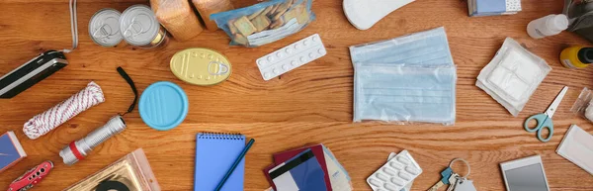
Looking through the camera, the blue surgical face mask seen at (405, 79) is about 924 millimetres away.
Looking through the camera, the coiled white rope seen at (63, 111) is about 880 millimetres away.
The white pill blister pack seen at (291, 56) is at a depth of 920 millimetres.
